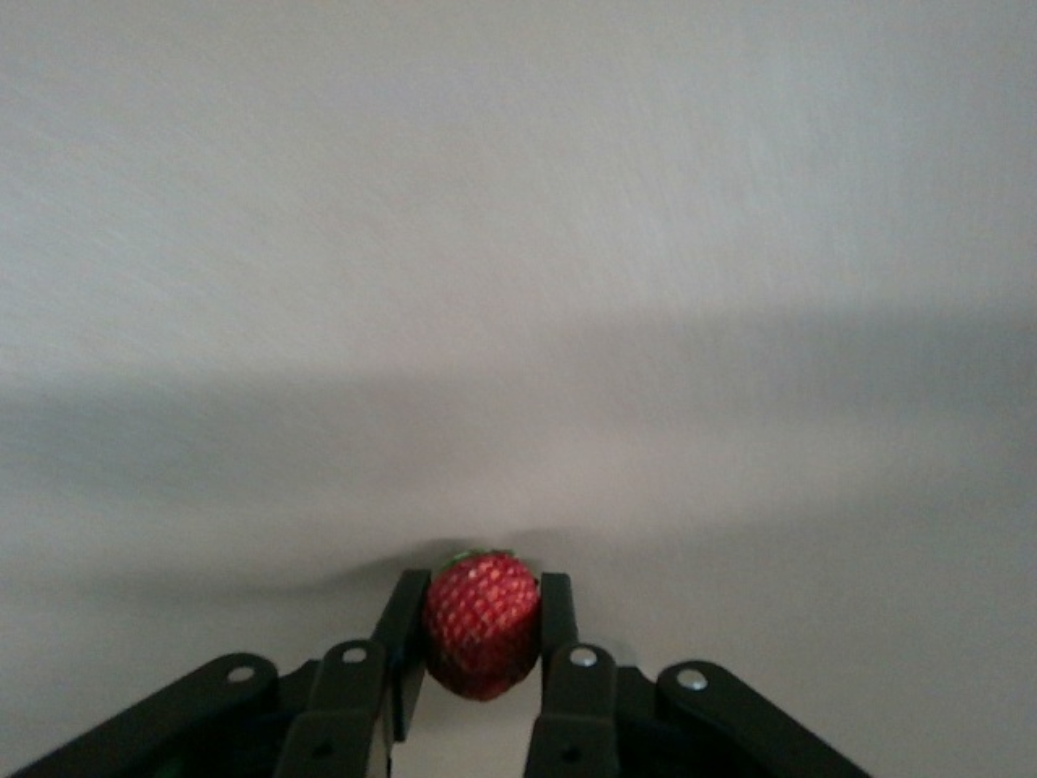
What's the red strawberry's width, in cm? Approx. 2.6 cm
Let me know the depth of the red strawberry. [cm] Approx. 13.2 cm
